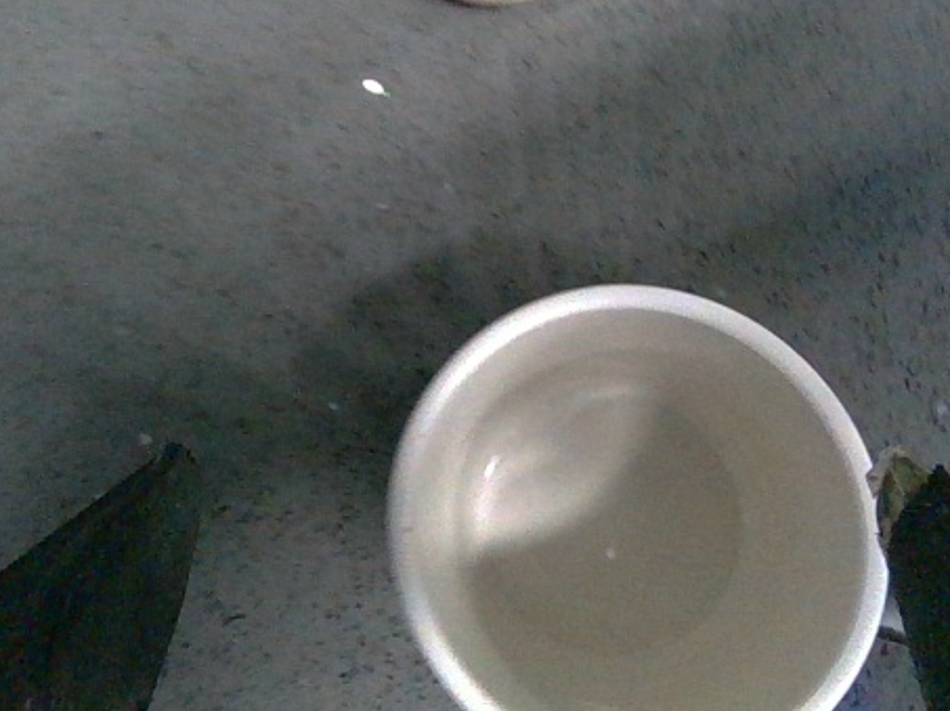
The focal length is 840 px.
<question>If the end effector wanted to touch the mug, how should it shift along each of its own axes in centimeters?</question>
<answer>right 4.1, down 10.5 and forward 8.3</answer>
